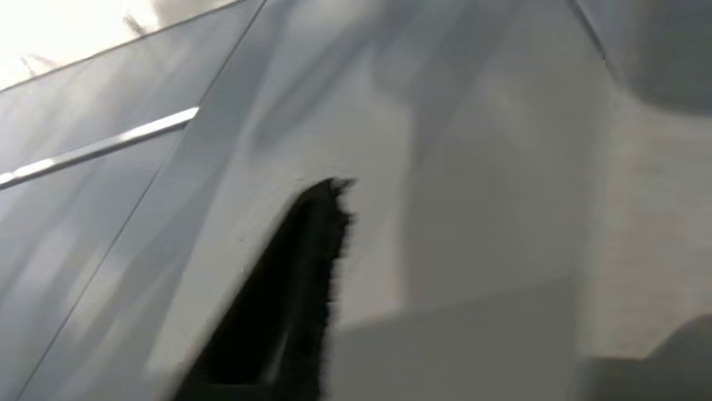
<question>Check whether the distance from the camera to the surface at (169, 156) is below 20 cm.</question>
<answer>no</answer>
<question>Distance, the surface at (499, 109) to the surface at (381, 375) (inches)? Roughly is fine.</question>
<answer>About 7 in.</answer>
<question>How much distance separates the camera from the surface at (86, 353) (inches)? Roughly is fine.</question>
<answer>It's 12 in away.</answer>
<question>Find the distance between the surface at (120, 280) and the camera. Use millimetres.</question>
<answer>Around 361 mm.</answer>
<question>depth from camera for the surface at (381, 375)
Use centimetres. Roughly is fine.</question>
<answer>Approximately 23 cm.</answer>
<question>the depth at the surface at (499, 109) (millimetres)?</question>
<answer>It's 355 mm away.</answer>
